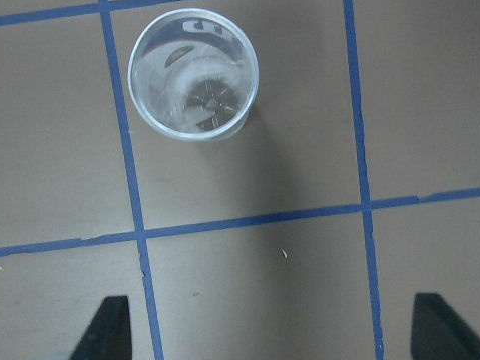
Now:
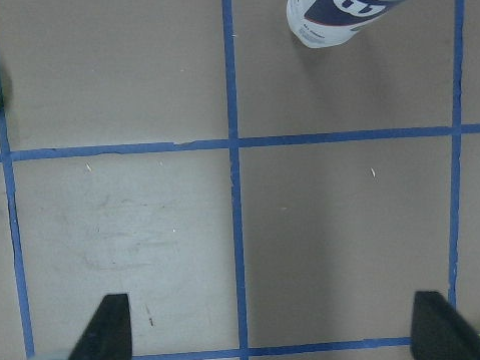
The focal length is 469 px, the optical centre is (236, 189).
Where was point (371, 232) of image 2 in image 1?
[288, 313]
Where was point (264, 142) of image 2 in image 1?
[171, 232]
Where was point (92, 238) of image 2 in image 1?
[11, 335]
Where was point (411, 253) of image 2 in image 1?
[332, 331]
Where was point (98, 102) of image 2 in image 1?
[5, 205]
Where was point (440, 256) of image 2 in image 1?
[362, 332]
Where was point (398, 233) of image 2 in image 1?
[316, 312]
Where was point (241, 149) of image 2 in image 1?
[148, 240]
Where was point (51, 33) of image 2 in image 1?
out of view
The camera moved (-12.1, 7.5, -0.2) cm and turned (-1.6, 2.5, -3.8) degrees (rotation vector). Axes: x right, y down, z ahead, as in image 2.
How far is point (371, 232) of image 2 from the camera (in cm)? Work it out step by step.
Same point in image 1: (288, 313)
Lens distortion: small
Without the rotation = (288, 313) rotated by (1.6, -2.5, 3.8) degrees = (259, 301)
Disparity in x = 259 - 371 = -112 px
Pixels from centre = 259 - 236 = 23 px
Depth = (focal length * move right - pixels from centre * move ahead) / disparity = (469 * (-12.1) - 23 * (-0.2)) / (-112) = (-5674.9 - (-4.6)) / (-112) = -5670.3 / (-112) = 50.6 cm
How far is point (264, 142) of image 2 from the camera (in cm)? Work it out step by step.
Same point in image 1: (171, 232)
Lens distortion: small
Without the rotation = (171, 232) rotated by (1.6, -2.5, 3.8) degrees = (148, 214)
Disparity in x = 148 - 264 = -116 px
Pixels from centre = 148 - 236 = -88 px
Depth = (focal length * move right - pixels from centre * move ahead) / disparity = (469 * (-12.1) - (-88) * (-0.2)) / (-116) = (-5674.9 - 17.6) / (-116) = -5692.5 / (-116) = 49.1 cm
